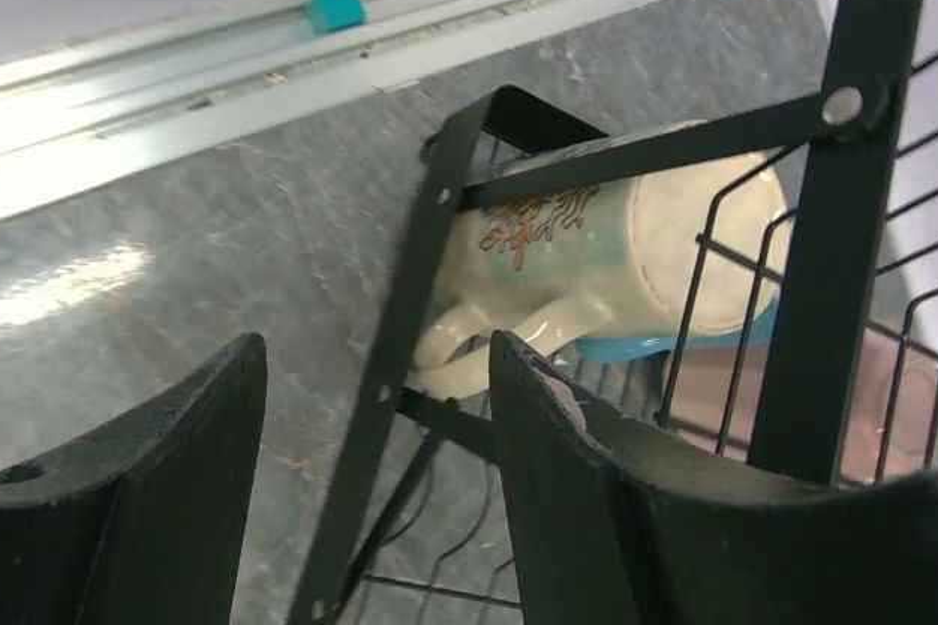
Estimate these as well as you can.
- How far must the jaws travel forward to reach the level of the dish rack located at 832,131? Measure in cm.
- Estimated 3.1 cm.
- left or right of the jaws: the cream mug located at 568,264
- Right, judging by the image.
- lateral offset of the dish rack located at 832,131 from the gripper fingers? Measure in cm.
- 10.1 cm to the right, approximately.
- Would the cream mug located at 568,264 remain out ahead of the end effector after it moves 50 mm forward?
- Yep
